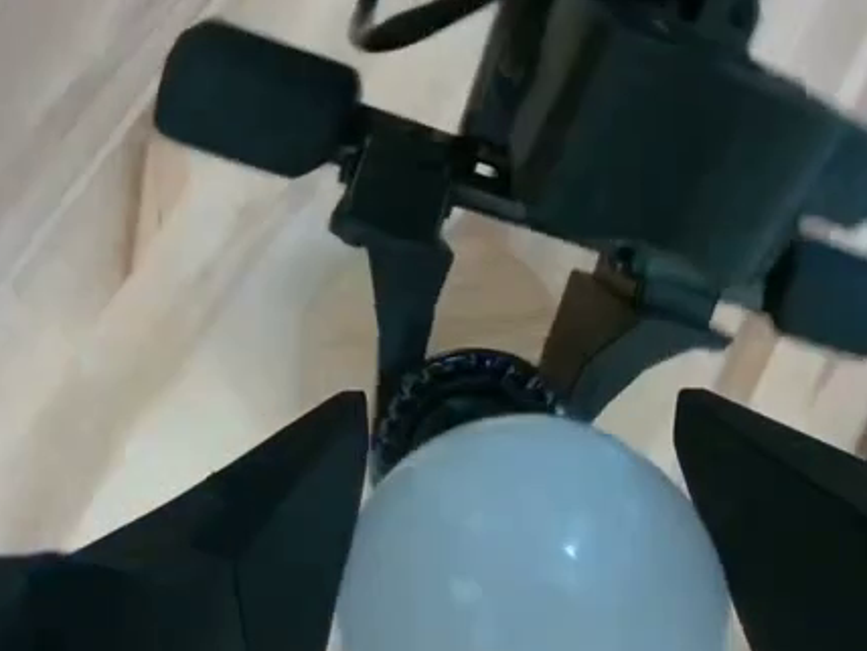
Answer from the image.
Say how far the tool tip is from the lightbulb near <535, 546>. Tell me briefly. Straight-line range from the fingertips to the lightbulb near <535, 546>: 2.8cm.
